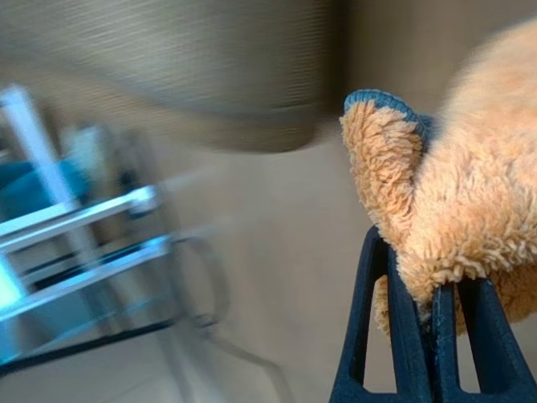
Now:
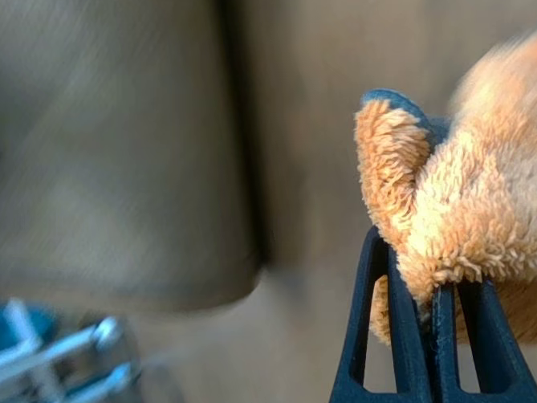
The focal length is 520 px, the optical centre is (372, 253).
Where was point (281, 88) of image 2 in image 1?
out of view
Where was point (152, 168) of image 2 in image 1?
out of view
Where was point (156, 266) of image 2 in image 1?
[228, 79]
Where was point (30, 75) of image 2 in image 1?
out of view
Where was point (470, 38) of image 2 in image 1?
out of view
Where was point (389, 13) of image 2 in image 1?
out of view
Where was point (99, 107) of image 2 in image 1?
out of view
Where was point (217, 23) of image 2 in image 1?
out of view
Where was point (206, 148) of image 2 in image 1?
out of view
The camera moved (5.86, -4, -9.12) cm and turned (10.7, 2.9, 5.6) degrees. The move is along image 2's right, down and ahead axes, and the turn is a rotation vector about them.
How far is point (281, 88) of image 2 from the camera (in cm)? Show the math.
Same point in image 1: out of view, so can't triangulate
Depth ~ 32.4 cm
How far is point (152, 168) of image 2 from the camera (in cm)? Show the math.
Same point in image 1: out of view, so can't triangulate
Depth ~ 33.4 cm
